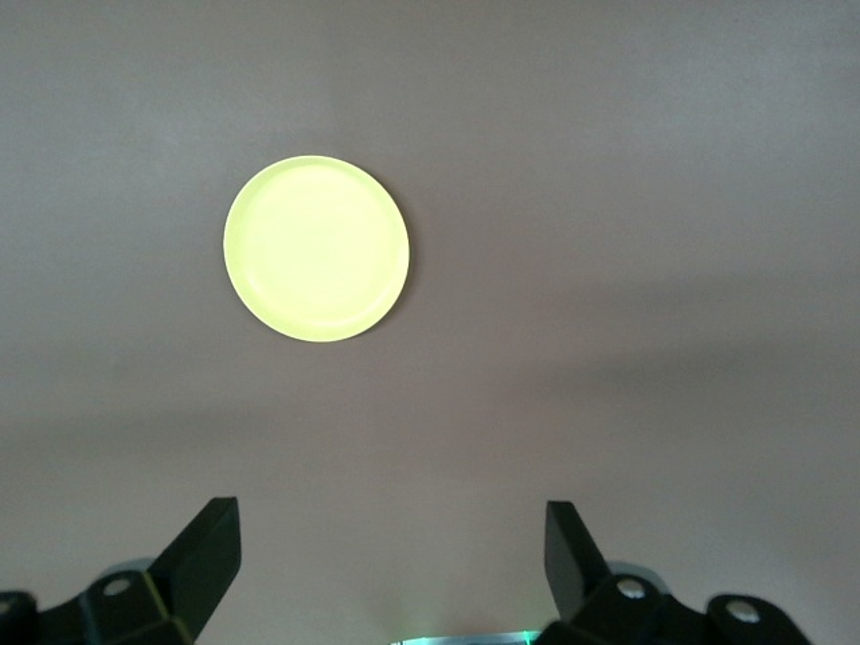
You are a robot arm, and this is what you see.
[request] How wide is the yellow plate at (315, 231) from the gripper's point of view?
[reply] I'd estimate 18.5 centimetres.
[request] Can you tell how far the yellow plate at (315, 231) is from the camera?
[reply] I'd estimate 52.6 centimetres.
